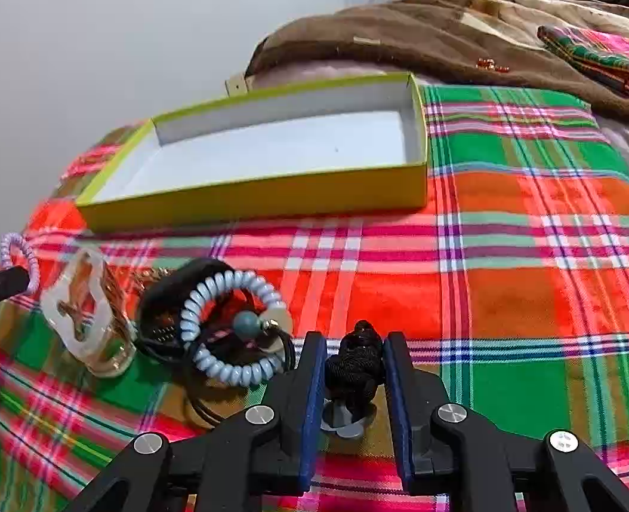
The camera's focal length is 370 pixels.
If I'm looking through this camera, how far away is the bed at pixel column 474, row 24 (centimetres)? Roughly 52.9 centimeters from the viewpoint.
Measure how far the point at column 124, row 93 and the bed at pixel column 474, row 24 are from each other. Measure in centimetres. Roughly 92.0 centimeters.
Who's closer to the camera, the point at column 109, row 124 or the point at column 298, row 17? The nearer one is the point at column 109, row 124.
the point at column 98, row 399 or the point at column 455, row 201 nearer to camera The point at column 98, row 399 is closer to the camera.
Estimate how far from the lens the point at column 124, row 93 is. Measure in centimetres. Close to 89.1 centimeters.
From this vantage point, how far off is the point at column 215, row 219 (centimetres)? About 24.7 centimeters from the camera.
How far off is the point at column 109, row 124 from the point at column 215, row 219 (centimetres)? My estimate is 90.1 centimeters.
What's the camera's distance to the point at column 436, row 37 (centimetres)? Roughly 47.3 centimeters.
